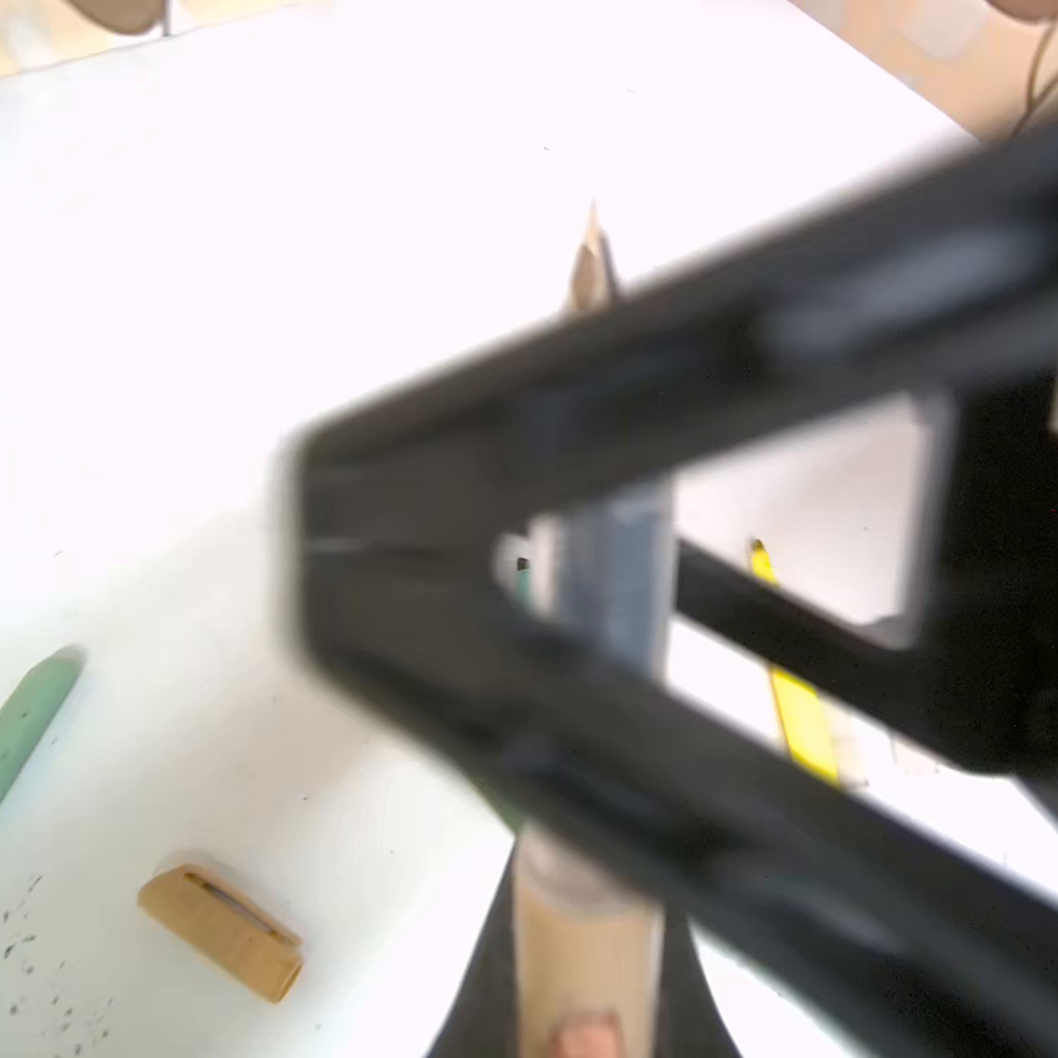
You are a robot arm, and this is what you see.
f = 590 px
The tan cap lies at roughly 193 millimeters from the camera.
